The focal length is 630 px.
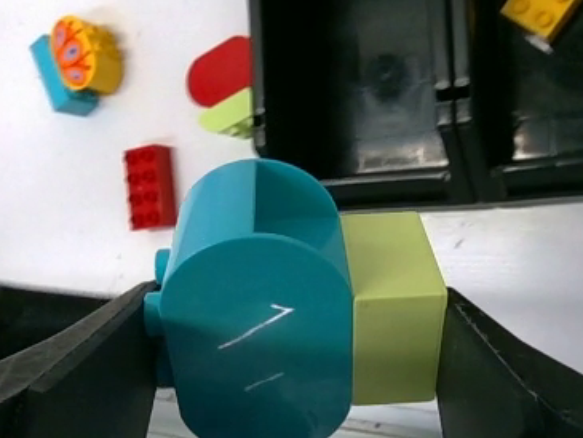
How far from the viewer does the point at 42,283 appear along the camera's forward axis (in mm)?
565

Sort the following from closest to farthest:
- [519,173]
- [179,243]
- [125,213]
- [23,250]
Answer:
[179,243]
[519,173]
[125,213]
[23,250]

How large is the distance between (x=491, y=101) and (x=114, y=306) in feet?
0.895

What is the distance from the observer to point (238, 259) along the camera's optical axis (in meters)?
0.119

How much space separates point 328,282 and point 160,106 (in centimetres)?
40.9

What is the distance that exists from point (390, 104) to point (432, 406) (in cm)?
19.9

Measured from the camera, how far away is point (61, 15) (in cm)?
55.3

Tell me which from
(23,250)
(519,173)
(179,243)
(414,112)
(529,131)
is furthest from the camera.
(23,250)

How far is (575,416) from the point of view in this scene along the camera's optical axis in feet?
0.240

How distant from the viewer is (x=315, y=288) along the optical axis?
121 mm

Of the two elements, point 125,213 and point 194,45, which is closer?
point 194,45

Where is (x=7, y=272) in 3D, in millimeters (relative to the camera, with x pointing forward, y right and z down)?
(585, -261, 49)

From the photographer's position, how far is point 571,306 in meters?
0.360

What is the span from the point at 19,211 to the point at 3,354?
16.41 inches

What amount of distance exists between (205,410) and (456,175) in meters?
0.242

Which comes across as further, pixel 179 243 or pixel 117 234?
pixel 117 234

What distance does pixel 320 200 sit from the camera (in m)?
0.138

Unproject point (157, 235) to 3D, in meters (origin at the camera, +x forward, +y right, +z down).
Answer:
(0.504, -0.106, 0.013)

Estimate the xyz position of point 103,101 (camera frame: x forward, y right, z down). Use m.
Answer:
(0.530, -0.157, -0.098)

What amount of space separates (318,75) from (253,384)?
320mm

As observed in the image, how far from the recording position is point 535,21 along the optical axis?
345 millimetres

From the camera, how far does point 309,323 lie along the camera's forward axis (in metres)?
0.125
